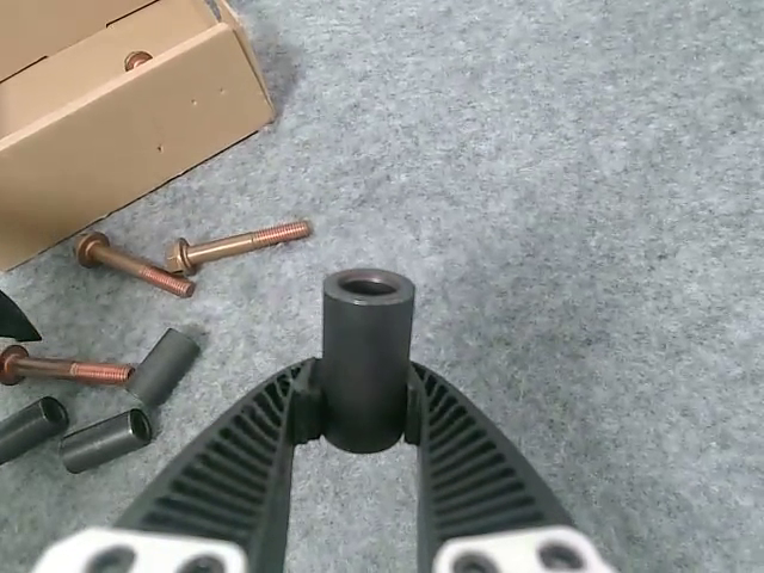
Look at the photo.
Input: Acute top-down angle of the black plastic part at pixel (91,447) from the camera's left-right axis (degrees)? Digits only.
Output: 21
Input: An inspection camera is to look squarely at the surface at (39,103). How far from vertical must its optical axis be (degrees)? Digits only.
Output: 1
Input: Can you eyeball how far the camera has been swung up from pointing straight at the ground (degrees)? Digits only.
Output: 30
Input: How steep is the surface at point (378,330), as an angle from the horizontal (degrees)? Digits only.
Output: 52
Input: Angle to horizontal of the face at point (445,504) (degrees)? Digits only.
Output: 44
